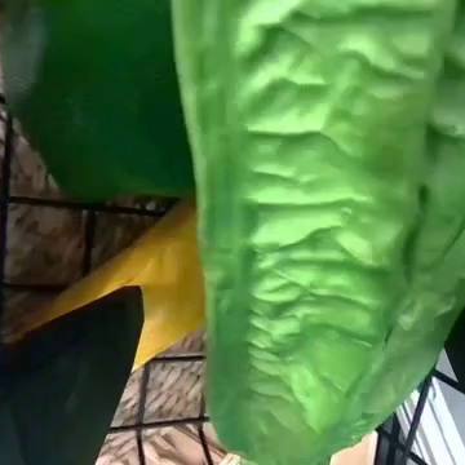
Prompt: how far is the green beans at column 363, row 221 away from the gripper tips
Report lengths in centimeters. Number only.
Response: 5.4

